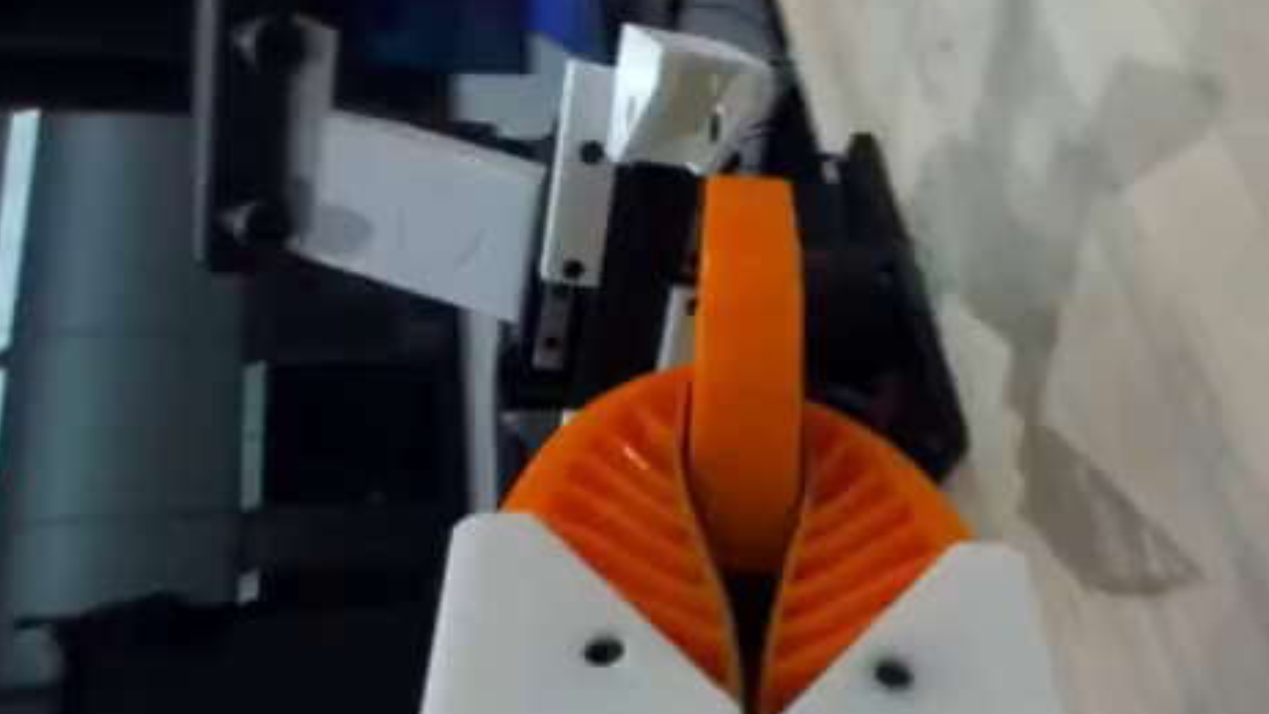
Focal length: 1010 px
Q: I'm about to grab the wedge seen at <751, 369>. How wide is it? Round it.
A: In reality, the wedge seen at <751, 369> is 2 cm wide.
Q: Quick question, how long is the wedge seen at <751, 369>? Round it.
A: Along its longest axis, the wedge seen at <751, 369> measures 7 cm.
